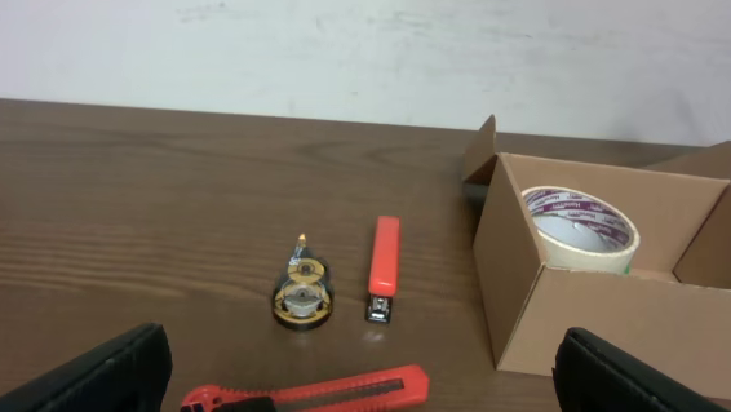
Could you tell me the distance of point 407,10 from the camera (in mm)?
529

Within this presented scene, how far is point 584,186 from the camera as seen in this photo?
1.197 ft

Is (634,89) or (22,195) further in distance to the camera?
(634,89)

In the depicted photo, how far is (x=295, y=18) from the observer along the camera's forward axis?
53.0 centimetres

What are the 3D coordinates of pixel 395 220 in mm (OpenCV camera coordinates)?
(26, 12, 371)

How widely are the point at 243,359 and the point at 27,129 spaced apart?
45.6 cm

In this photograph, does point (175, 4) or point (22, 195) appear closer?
point (22, 195)

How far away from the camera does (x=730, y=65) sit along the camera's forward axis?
0.577m

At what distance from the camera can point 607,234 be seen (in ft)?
1.047

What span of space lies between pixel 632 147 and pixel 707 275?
32.9 cm

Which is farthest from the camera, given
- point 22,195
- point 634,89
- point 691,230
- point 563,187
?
point 634,89

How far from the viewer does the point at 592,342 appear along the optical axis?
8.5cm

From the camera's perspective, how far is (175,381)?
259 mm

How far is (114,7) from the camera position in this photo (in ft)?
1.696

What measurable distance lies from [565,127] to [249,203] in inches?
18.68

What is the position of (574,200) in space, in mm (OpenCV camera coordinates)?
(170, -4, 343)

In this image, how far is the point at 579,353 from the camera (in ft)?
0.287

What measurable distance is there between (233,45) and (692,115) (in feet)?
2.192

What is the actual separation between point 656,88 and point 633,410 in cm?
67.0

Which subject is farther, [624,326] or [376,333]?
[376,333]

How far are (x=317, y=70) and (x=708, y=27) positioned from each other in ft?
1.706

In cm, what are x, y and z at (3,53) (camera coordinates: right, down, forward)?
(-48.3, -20.3, 54.5)

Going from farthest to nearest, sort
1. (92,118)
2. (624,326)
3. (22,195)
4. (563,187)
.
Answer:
(92,118), (22,195), (563,187), (624,326)
